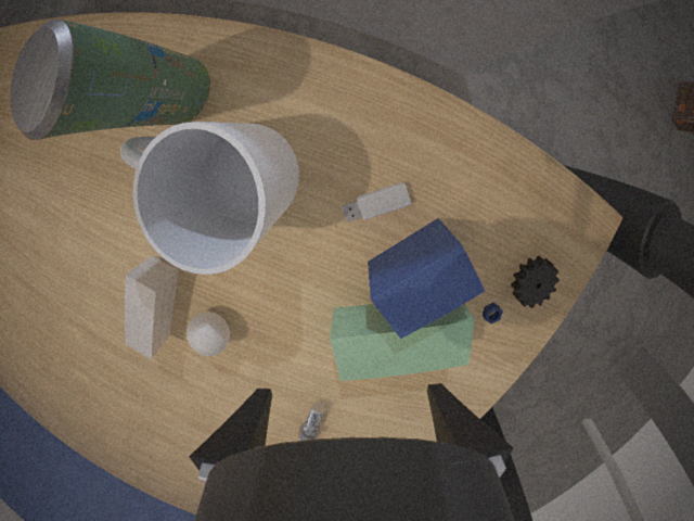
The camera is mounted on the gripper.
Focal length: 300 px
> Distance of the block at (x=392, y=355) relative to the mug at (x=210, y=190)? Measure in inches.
7.3
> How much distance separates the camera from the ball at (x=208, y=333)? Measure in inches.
8.9
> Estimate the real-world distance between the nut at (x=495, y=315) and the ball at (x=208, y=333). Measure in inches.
9.8
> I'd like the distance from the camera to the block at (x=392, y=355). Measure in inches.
8.5
